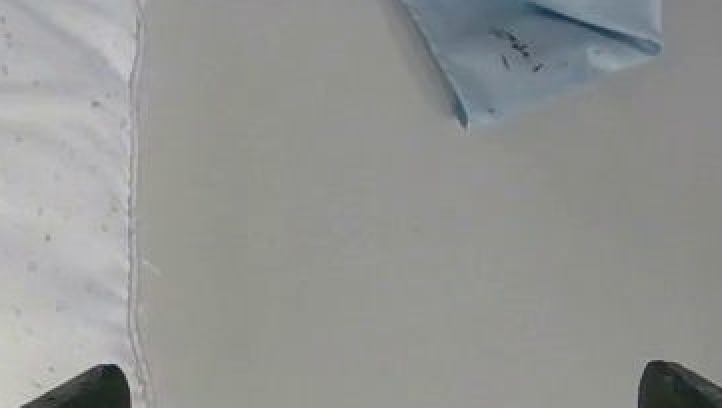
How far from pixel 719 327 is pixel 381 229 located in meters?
0.20

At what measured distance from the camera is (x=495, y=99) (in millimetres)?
454

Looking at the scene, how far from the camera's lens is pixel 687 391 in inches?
4.85

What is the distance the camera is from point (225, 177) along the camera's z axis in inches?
16.33

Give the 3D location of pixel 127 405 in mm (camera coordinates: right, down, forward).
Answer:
(-40, 35, 148)

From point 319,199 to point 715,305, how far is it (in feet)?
0.76

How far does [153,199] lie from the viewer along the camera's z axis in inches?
15.86

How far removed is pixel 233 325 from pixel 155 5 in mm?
159

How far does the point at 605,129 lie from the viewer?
481 mm

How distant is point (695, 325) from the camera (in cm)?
46.5

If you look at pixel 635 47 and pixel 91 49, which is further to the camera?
pixel 635 47

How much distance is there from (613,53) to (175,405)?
11.65 inches

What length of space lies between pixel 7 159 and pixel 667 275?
35.0 centimetres

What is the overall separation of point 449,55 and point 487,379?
169 millimetres

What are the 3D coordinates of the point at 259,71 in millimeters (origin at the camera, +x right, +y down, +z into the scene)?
(-49, -64, 433)

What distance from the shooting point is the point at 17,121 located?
0.852 feet

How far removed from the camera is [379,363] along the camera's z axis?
16.20 inches

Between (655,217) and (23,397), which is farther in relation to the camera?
(655,217)

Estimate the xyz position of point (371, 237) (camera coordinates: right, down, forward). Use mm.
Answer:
(6, 17, 427)

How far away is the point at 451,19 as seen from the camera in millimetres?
466

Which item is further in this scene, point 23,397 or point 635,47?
point 635,47
